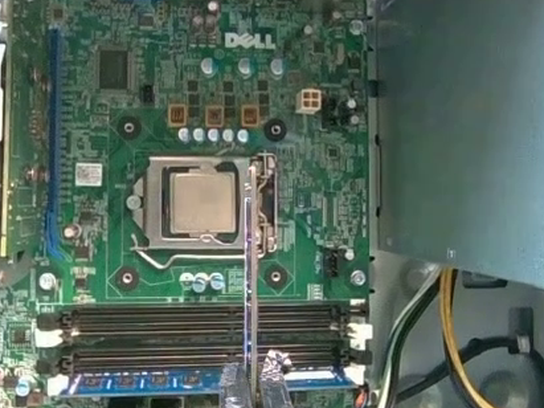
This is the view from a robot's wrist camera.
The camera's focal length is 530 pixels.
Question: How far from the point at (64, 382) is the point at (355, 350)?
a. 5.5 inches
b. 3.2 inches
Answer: a. 5.5 inches

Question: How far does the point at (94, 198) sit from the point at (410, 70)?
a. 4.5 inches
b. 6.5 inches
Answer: b. 6.5 inches

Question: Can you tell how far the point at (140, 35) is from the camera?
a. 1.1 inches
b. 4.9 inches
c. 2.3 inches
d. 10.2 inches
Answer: d. 10.2 inches

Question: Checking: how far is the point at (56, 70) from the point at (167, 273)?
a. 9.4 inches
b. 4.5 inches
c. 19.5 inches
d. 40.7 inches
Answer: b. 4.5 inches

